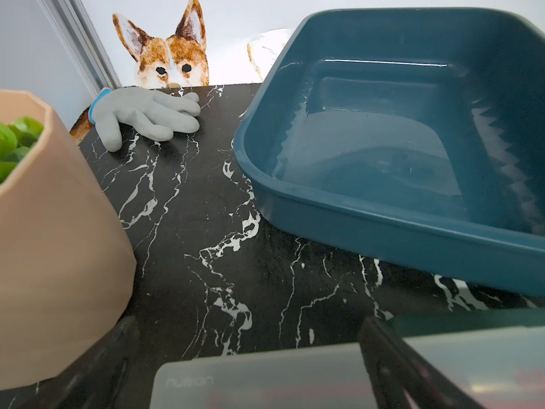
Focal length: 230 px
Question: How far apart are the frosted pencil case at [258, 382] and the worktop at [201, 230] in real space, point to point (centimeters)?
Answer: 12

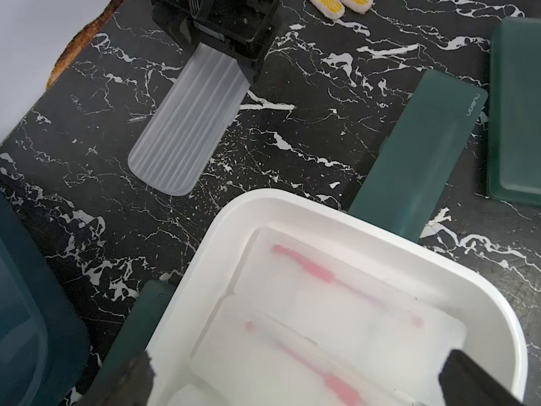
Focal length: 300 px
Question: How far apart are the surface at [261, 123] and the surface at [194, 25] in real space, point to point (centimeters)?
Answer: 13

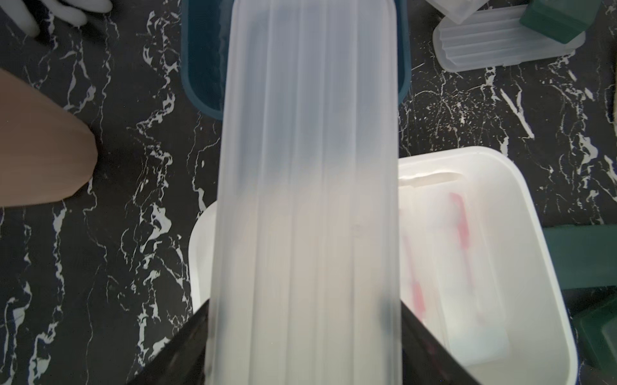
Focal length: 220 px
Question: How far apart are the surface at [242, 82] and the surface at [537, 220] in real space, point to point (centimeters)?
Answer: 31

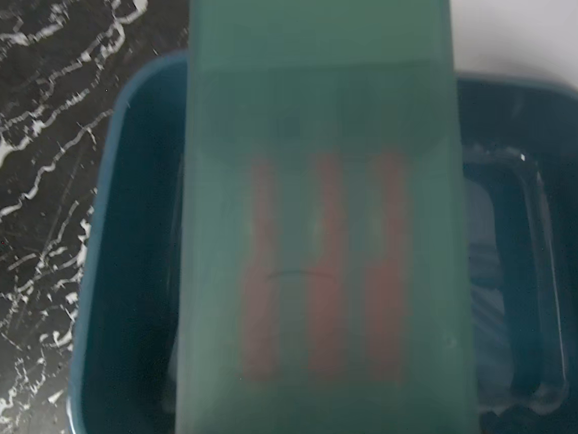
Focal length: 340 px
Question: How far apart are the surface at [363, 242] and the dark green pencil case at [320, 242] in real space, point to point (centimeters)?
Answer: 1

